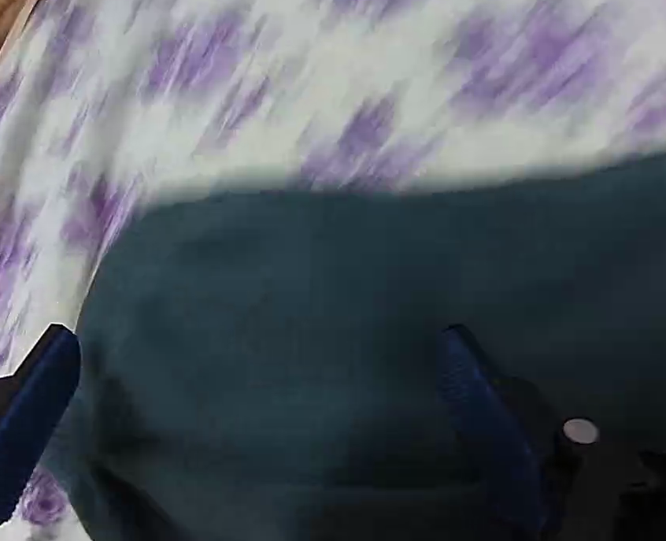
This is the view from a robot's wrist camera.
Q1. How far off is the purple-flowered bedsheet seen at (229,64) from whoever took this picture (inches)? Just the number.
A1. 8.1

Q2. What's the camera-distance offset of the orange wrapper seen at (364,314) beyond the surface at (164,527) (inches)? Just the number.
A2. Orange wrapper not found.

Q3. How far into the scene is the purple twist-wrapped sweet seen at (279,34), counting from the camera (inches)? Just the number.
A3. No purple twist-wrapped sweet visible.

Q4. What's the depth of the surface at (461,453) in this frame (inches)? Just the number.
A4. 4.1

